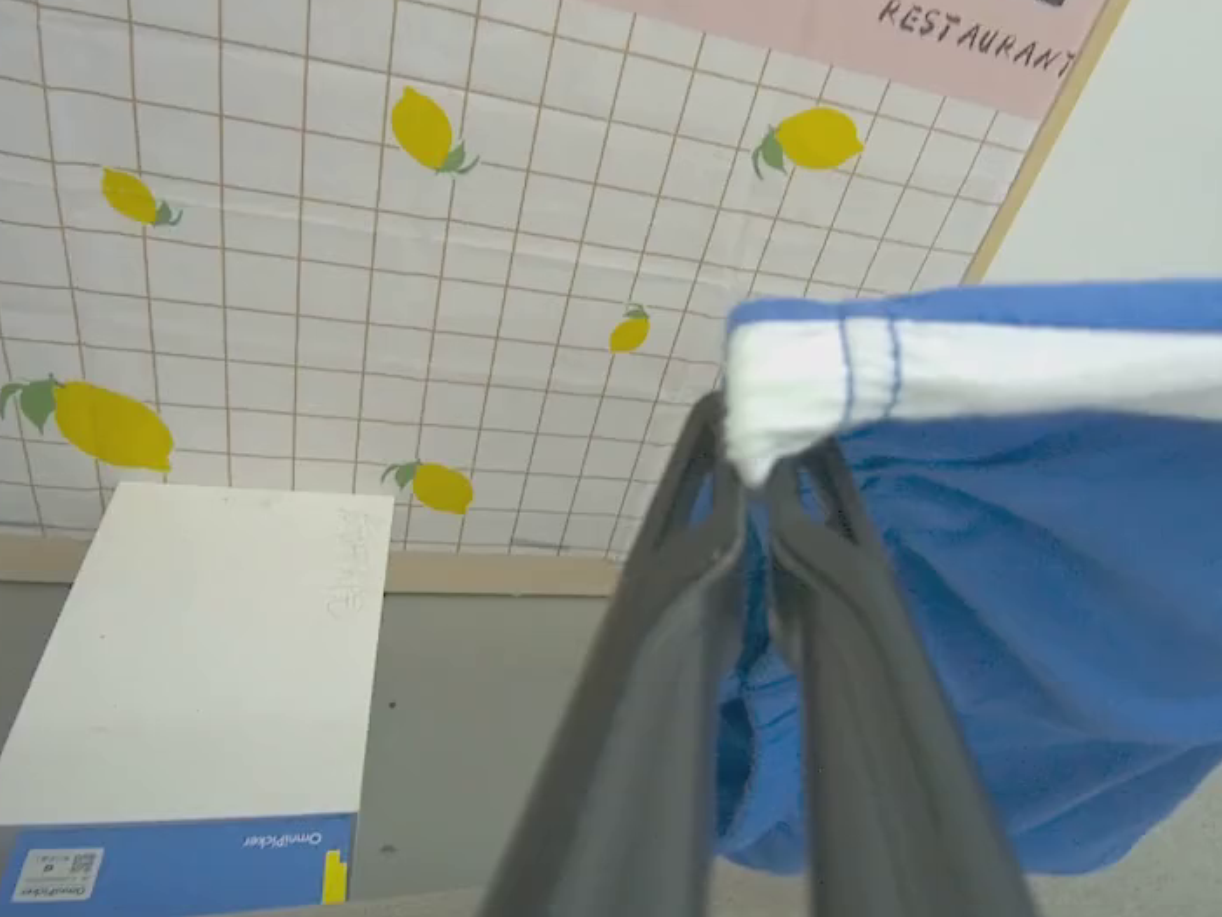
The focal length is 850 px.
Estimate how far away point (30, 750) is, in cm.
52.3
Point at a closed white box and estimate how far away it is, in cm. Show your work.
Pixel: (187, 670)
Edges: (24, 698), (368, 731)
Apparent size = √((368 − 24)² + (731 − 698)²) = 346 px
Actual size ≈ 22.2 cm
Depth = focal length × actual size / apparent size = 850 × 22.2 / 346 = 54.5 cm
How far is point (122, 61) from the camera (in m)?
0.51
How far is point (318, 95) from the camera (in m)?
0.55
